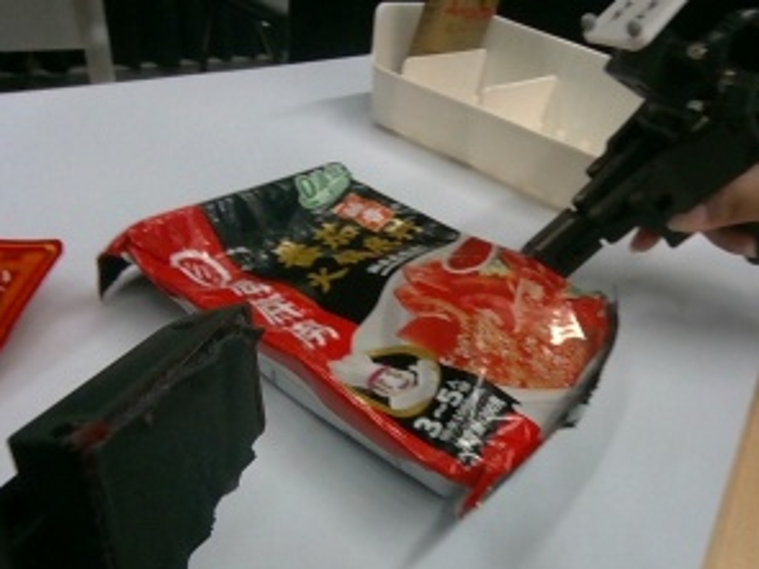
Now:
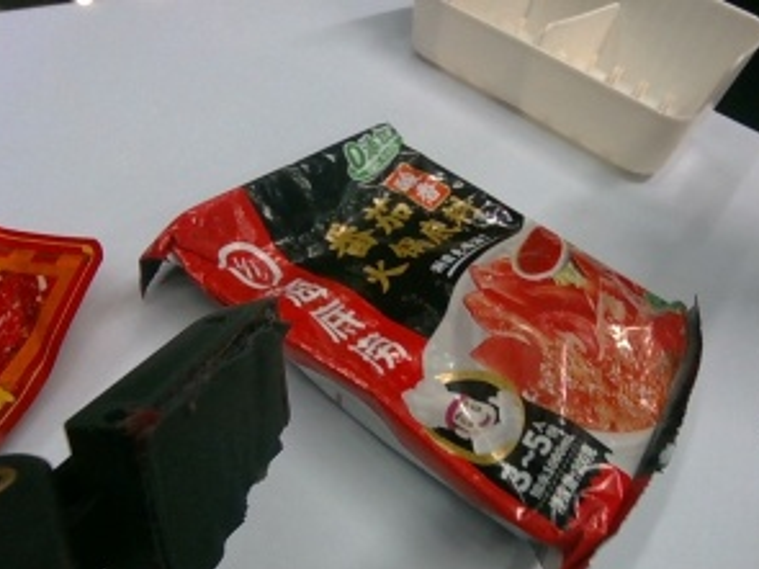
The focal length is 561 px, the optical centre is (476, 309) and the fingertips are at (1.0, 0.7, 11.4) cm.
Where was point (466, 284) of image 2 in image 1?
[398, 279]
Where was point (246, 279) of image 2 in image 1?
[195, 277]
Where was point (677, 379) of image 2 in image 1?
[595, 355]
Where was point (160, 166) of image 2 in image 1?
[132, 203]
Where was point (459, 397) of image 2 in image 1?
[382, 367]
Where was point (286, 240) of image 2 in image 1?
[237, 251]
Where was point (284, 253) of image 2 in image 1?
[234, 261]
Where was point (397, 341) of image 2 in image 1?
[330, 326]
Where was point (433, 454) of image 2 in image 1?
[353, 410]
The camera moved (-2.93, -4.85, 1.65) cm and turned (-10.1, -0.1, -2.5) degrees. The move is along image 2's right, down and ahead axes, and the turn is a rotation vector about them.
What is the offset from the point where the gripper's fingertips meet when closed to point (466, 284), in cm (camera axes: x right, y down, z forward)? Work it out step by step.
Same point in image 1: (398, 279)
Lens distortion: small
Without the rotation = (398, 279) rotated by (10.1, 0.1, 2.5) degrees = (401, 174)
Disparity in y = 174 - 284 = -110 px
Pixels from centre = 174 - 309 = -135 px
Depth = (focal length · move down - pixels from centre · move ahead) / disparity = (561 · (-4.85) - (-135) · 1.65) / (-110) = (-2720.85 - (-222.75)) / (-110) = -2498.1 / (-110) = 22.7 cm
Right of the camera = (x - centre x) · depth / focal length = (466 - 476) · 22.7 / 561 = -0.4 cm
Down from the camera = (y - centre y) · depth / focal length = (284 - 309) · 22.7 / 561 = -1.0 cm
From the fingertips = (right, down, depth) - fingertips = (-0.4, -1.0, 22.7) - (1.0, 0.7, 11.4) = (-1.4, -1.7, 11.3) cm
Would closing now pinch that exact spot? no
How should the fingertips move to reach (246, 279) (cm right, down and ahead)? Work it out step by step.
Same point in image 1: (195, 277)
Lens distortion: small
Without the rotation = (195, 277) rotated by (10.1, 0.1, 2.5) degrees = (192, 163)
Disparity in y = 163 - 279 = -116 px
Pixels from centre = 163 - 309 = -146 px
Depth = (focal length · move down - pixels from centre · move ahead) / disparity = (561 · (-4.85) - (-146) · 1.65) / (-116) = (-2720.85 - (-240.9)) / (-116) = -2479.95 / (-116) = 21.4 cm
Right of the camera = (x - centre x) · depth / focal length = (246 - 476) · 21.4 / 561 = -8.8 cm
Down from the camera = (y - centre y) · depth / focal length = (279 - 309) · 21.4 / 561 = -1.1 cm
From the fingertips = (right, down, depth) - fingertips = (-8.8, -1.1, 21.4) - (1.0, 0.7, 11.4) = (-9.8, -1.8, 10.0) cm
Would closing now pinch that exact spot? no
